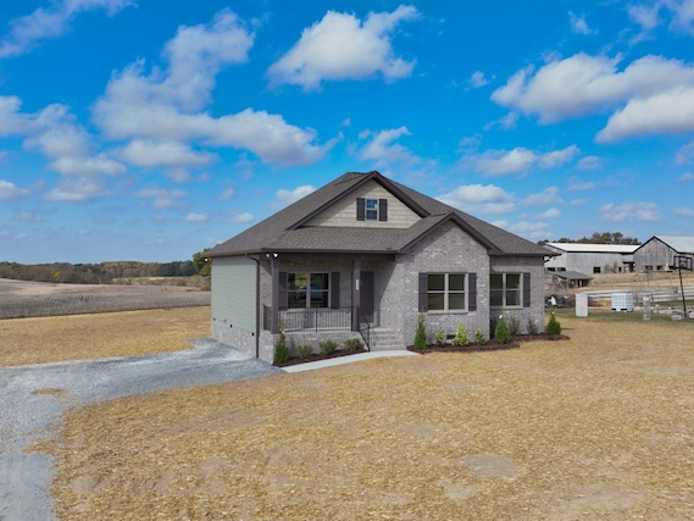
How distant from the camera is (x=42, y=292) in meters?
61.4

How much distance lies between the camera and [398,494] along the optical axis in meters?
6.95

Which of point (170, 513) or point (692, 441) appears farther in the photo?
point (692, 441)

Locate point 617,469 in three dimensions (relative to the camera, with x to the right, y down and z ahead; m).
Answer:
(3.99, 3.07, 7.81)

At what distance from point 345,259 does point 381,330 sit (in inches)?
110

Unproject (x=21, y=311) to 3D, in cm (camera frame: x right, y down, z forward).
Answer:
(-2237, 352, 3650)

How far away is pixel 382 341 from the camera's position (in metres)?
18.5

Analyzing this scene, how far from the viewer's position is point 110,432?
9.90 m

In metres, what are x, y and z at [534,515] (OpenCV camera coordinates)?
(2.24, 3.04, 6.32)

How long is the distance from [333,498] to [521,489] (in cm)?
250

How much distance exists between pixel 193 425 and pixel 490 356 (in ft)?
34.5

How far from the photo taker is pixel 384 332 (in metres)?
18.6

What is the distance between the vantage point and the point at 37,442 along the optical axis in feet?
30.8

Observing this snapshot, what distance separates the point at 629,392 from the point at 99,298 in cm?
4475

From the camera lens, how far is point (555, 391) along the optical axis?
41.8ft

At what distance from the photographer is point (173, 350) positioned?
66.9 feet

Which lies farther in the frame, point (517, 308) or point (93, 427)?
point (517, 308)

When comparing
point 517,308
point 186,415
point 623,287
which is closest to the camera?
point 186,415

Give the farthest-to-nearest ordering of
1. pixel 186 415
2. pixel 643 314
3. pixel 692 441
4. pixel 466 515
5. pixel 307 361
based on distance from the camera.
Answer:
pixel 643 314 → pixel 307 361 → pixel 186 415 → pixel 692 441 → pixel 466 515

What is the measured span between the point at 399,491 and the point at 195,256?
233 ft

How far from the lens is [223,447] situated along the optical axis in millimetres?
8932

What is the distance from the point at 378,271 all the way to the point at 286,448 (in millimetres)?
11989

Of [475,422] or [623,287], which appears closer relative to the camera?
[475,422]
